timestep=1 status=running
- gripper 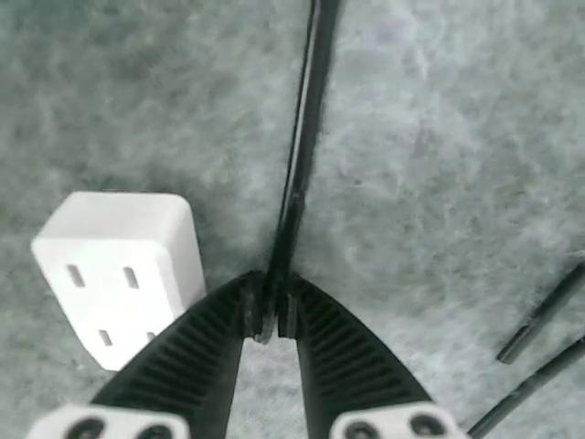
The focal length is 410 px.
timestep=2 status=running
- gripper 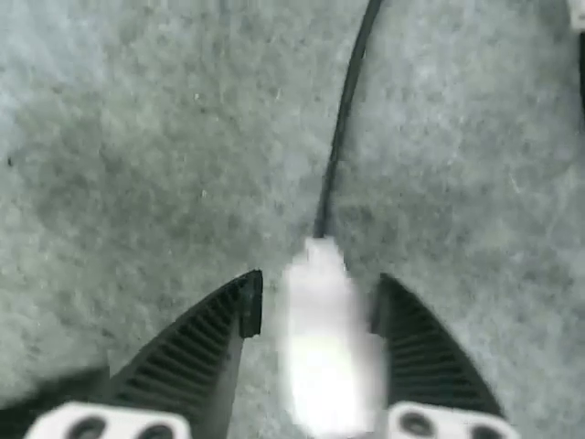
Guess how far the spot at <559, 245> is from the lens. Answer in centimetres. 15 cm
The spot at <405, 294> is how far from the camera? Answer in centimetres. 12 cm
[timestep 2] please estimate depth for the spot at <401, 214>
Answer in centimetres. 15 cm
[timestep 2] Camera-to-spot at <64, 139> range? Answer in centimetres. 16 cm
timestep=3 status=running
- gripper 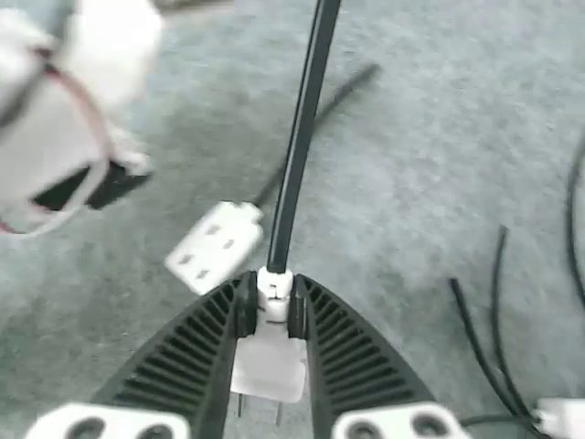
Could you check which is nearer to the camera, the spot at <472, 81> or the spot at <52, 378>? the spot at <52, 378>
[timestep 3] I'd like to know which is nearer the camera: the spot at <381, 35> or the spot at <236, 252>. the spot at <236, 252>
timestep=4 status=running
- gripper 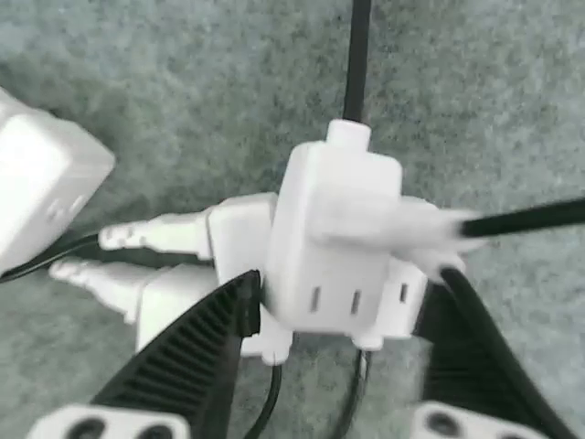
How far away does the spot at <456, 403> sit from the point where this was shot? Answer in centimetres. 8 cm
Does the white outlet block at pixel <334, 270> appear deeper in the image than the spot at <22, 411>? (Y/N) N
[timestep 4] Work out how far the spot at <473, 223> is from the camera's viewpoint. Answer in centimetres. 9 cm
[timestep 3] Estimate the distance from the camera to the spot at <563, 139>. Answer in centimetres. 27 cm
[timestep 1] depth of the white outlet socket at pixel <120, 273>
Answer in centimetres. 10 cm
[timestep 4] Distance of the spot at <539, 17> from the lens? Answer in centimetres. 14 cm
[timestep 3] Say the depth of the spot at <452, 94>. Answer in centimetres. 28 cm
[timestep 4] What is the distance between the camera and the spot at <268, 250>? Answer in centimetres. 13 cm
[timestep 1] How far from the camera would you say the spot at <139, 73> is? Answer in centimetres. 10 cm
